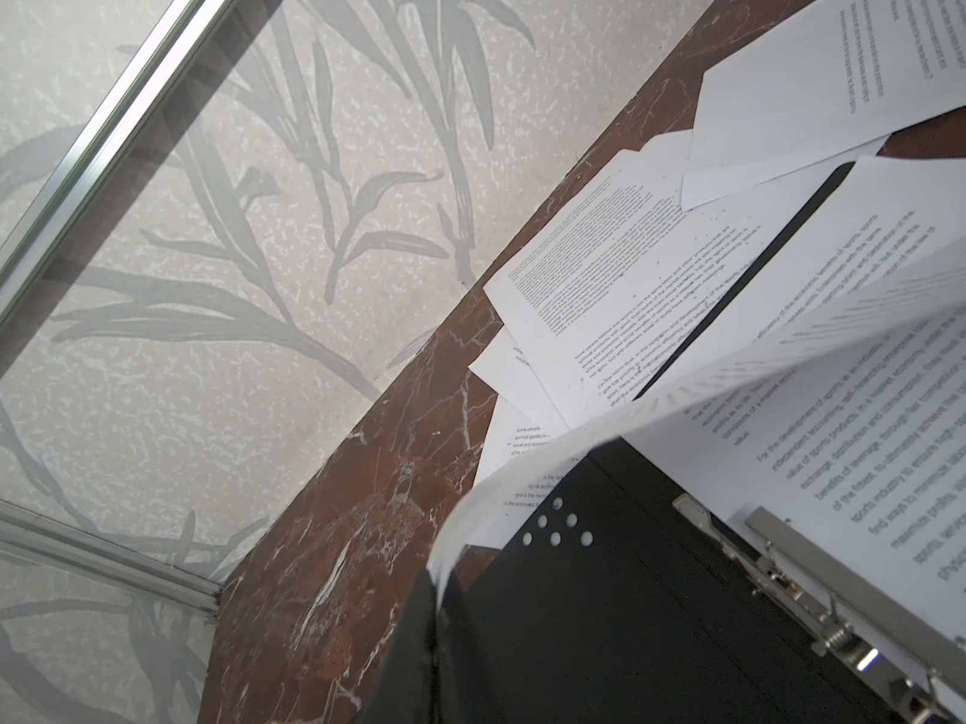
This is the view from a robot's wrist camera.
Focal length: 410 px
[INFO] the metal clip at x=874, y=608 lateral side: right
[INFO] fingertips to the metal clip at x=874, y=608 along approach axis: 1.1 inches
